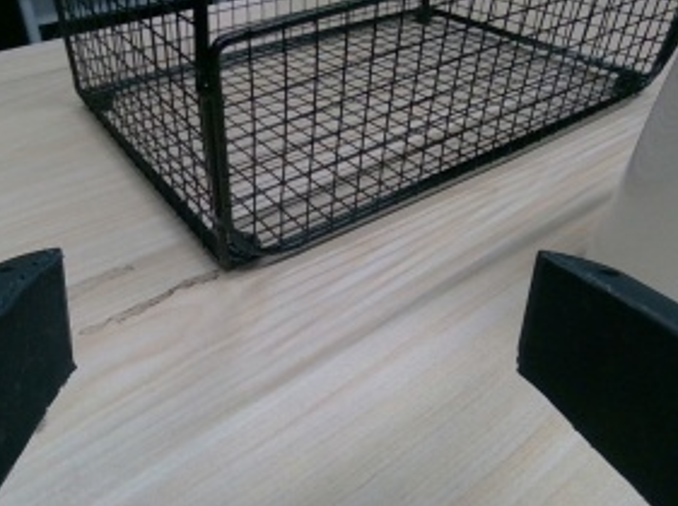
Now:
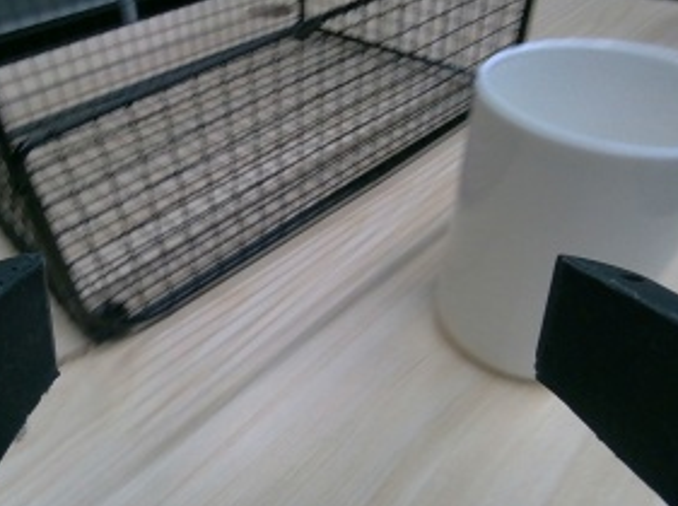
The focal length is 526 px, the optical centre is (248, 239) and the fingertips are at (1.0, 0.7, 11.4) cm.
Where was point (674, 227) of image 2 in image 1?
out of view
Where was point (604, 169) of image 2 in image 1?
out of view
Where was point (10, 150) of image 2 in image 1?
[208, 43]
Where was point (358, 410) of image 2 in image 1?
[499, 364]
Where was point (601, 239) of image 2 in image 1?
out of view
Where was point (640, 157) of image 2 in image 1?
out of view
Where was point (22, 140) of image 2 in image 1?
[221, 35]
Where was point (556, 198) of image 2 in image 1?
out of view
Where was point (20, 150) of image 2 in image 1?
[217, 44]
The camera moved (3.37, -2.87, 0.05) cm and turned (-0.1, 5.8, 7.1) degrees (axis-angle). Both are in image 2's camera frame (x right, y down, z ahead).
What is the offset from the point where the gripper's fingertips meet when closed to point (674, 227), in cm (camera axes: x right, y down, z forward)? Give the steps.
Same point in image 1: out of view, so can't triangulate
Depth by eye ≈ 13.8 cm
Right of the camera = (x − centre x) × depth / focal length = (674 − 248) × 13.8 / 526 = 11.2 cm
Down from the camera = (y − centre y) × depth / focal length = (227 − 239) × 13.8 / 526 = -0.3 cm
Offset = (right, down, depth) − fingertips = (11.2, -0.3, 13.8) − (1.0, 0.7, 11.4) = (10.2, -1.0, 2.4) cm
Is that point where the fingertips would close? no
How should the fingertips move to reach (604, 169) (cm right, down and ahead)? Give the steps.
Same point in image 1: out of view, so can't triangulate
Depth by eye ≈ 12.8 cm
Right of the camera = (x − centre x) × depth / focal length = (604 − 248) × 12.8 / 526 = 8.7 cm
Down from the camera = (y − centre y) × depth / focal length = (169 − 239) × 12.8 / 526 = -1.7 cm
Offset = (right, down, depth) − fingertips = (8.7, -1.7, 12.8) − (1.0, 0.7, 11.4) = (7.7, -2.4, 1.4) cm
Is that point where the fingertips would close? no
